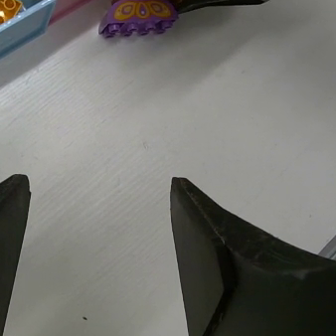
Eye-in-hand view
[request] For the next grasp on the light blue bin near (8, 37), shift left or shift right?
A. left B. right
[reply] A. left
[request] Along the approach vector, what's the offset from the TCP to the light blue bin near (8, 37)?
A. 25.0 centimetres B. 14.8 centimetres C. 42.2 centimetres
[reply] B. 14.8 centimetres
